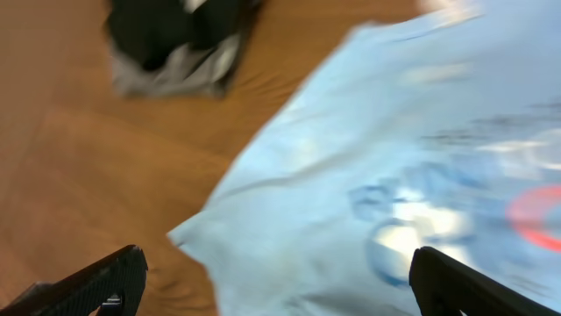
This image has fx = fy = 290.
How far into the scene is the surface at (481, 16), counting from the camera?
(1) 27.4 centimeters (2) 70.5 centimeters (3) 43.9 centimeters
1
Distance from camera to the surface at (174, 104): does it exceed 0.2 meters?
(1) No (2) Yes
2
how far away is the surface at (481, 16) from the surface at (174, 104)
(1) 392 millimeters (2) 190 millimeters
1
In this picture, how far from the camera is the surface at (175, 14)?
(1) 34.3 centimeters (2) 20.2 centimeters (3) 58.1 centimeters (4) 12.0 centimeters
1
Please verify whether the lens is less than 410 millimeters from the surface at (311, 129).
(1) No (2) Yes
2
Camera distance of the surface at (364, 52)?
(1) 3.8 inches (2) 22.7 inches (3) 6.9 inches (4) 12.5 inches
4
